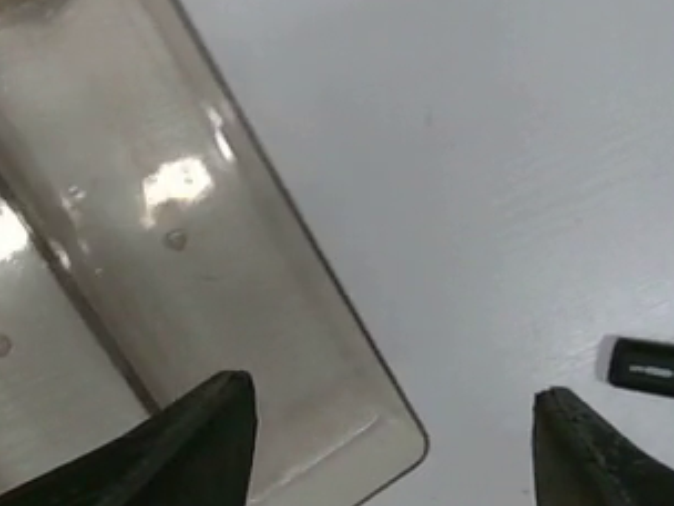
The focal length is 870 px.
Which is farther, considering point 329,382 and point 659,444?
point 659,444

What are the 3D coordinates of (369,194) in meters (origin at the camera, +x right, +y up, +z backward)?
(0.015, 0.025, -0.379)

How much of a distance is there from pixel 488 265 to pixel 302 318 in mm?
89

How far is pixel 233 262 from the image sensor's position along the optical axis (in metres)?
0.366

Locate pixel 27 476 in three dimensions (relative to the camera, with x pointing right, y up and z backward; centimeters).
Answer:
(-12.2, -8.9, -35.2)

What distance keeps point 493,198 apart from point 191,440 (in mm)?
296

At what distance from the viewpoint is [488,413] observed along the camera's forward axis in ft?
1.315

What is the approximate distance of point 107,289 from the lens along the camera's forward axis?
0.355 metres

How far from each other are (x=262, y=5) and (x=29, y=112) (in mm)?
99

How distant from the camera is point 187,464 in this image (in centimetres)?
11.4

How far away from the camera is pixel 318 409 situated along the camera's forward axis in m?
0.380

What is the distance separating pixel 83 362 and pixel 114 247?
0.156 feet

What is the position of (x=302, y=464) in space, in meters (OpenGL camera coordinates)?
(-0.015, -0.093, -0.380)

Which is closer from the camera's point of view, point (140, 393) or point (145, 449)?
point (145, 449)

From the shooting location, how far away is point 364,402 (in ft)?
1.263

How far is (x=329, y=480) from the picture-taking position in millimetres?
384

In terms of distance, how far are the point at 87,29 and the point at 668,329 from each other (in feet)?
0.975

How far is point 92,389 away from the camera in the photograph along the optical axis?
0.356 meters

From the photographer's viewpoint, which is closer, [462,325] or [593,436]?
[593,436]

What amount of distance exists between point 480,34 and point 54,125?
181 mm

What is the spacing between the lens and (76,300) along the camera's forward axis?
0.353 meters

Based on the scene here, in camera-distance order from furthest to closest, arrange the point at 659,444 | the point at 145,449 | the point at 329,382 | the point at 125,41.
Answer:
1. the point at 659,444
2. the point at 329,382
3. the point at 125,41
4. the point at 145,449

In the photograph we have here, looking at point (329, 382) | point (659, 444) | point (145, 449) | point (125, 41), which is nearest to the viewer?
point (145, 449)
